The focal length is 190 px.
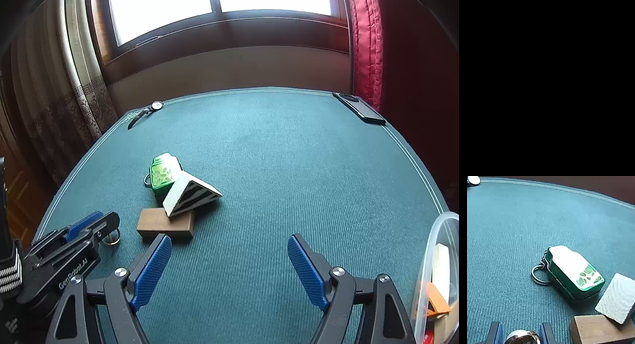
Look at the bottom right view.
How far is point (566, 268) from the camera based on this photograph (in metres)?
0.180

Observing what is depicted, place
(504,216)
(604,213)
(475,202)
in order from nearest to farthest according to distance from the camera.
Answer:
(504,216) < (475,202) < (604,213)

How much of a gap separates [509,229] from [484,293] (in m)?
0.119

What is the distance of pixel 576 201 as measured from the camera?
1.336ft

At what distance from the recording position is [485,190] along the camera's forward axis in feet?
1.191

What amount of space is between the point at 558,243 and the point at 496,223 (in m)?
0.092

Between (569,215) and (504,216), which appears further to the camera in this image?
(569,215)

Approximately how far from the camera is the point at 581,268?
187mm

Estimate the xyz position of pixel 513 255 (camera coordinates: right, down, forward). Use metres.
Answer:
(-0.042, -0.005, 0.212)

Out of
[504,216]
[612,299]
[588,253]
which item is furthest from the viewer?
[504,216]

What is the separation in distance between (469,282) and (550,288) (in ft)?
0.257

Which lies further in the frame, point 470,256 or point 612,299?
point 470,256

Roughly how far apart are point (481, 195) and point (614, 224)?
0.867 feet

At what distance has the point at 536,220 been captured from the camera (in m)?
0.290

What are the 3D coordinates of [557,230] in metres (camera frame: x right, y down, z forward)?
(0.011, -0.043, 0.279)

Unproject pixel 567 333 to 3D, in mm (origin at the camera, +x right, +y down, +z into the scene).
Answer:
(15, 60, 150)

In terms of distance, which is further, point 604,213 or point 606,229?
point 604,213

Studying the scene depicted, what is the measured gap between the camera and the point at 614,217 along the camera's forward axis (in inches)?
15.29

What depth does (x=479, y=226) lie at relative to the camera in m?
0.246

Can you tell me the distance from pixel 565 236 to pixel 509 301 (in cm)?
14.2

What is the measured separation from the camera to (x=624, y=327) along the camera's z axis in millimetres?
150

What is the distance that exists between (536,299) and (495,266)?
0.190 ft

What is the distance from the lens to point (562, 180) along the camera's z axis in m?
0.630
